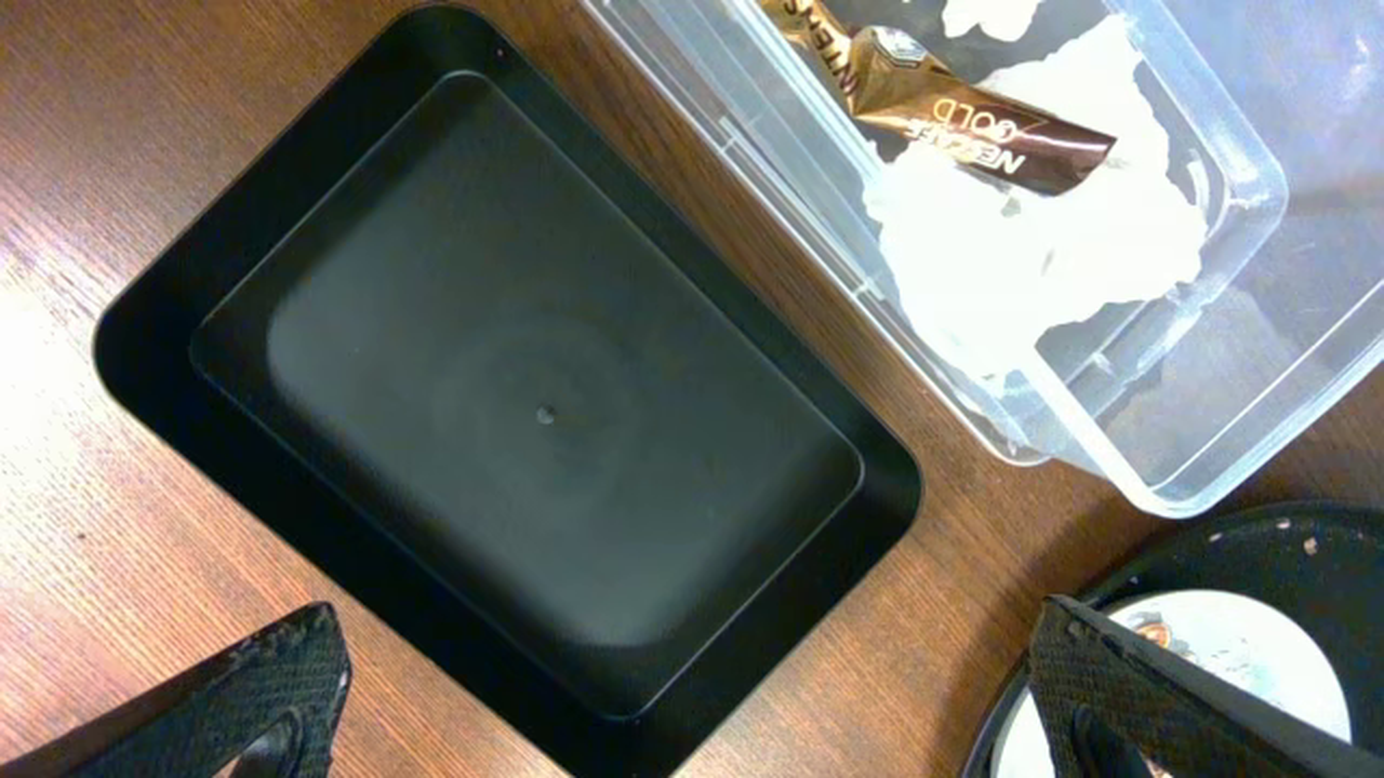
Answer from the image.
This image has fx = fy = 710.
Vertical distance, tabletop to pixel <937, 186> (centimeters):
1.9
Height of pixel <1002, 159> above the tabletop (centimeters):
3.8
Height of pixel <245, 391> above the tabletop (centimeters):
0.0
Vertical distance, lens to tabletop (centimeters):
30.5
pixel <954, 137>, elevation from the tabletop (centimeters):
3.5
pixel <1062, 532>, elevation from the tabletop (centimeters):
0.0
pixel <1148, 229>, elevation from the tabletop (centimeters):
2.2
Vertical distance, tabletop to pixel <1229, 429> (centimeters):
9.3
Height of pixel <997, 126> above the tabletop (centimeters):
4.4
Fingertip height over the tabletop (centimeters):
21.4
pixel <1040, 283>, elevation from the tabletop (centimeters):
1.9
